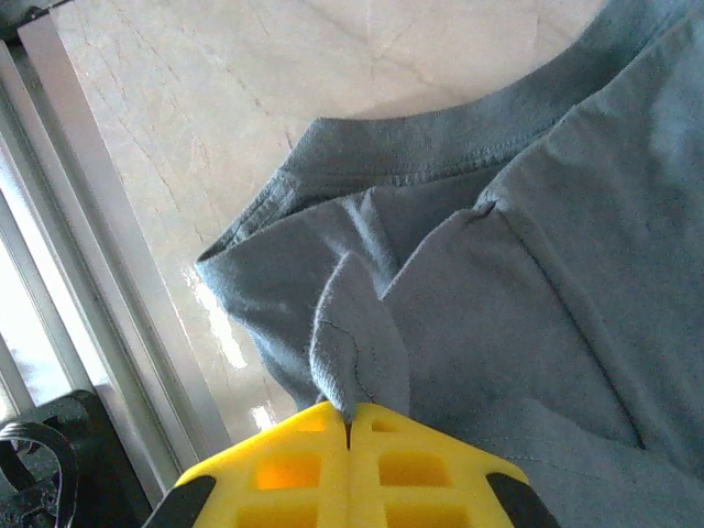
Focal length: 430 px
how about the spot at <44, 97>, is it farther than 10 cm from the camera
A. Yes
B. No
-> A
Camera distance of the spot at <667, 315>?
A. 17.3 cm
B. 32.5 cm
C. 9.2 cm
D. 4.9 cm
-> A
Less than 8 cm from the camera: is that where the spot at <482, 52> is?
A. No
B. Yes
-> A
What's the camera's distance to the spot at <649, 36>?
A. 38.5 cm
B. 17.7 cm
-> B
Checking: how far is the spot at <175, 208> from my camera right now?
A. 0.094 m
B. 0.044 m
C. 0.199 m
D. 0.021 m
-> C
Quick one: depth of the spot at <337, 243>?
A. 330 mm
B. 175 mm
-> B
